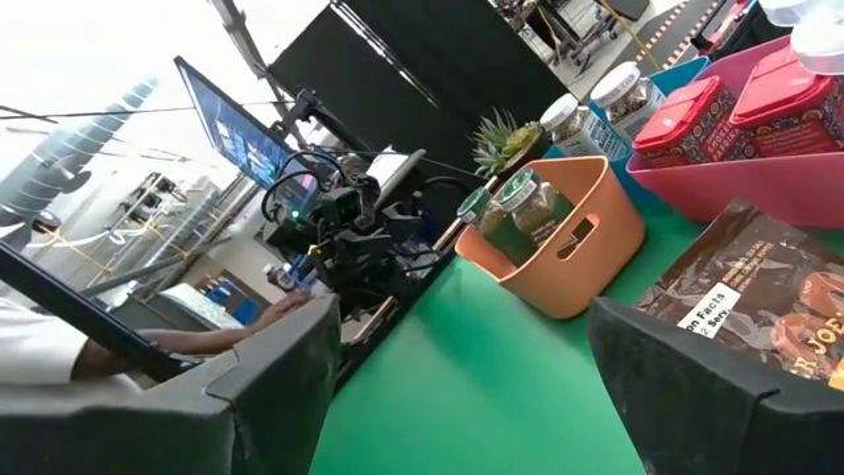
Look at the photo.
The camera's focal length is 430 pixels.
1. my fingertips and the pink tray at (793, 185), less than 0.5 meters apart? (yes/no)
Yes.
